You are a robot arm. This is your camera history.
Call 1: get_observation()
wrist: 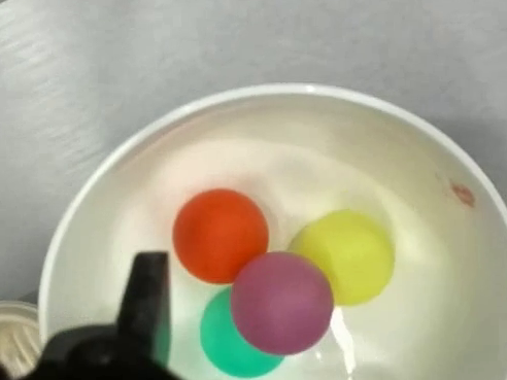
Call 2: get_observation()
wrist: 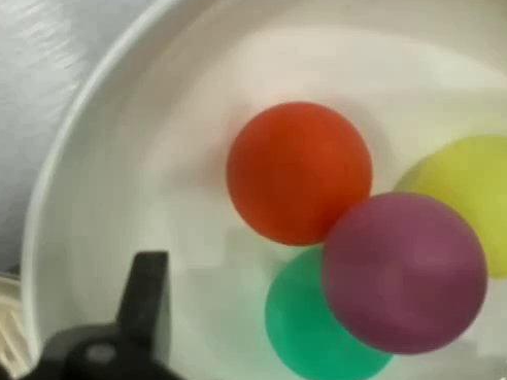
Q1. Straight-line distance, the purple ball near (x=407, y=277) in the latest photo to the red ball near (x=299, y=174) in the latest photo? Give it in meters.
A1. 0.046

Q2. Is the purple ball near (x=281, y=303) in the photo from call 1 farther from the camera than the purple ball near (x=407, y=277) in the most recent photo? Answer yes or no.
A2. Yes.

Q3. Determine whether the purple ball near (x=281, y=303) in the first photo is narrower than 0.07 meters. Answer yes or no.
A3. Yes.

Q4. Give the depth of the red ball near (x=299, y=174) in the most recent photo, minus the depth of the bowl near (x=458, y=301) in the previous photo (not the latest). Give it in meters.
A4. -0.098

